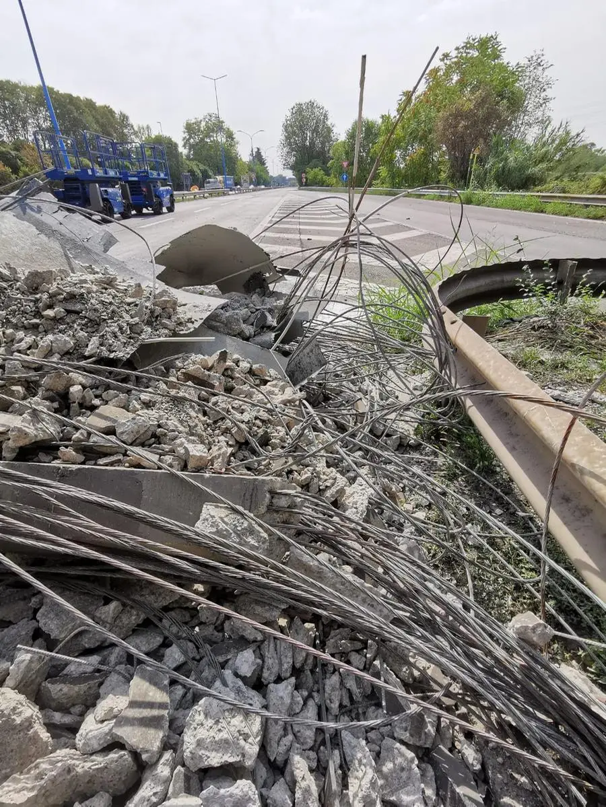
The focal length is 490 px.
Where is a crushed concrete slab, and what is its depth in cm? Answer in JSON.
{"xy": [213, 259], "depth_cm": 418.3}
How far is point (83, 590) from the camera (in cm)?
265.2
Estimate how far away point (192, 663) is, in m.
2.553
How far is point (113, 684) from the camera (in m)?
2.515
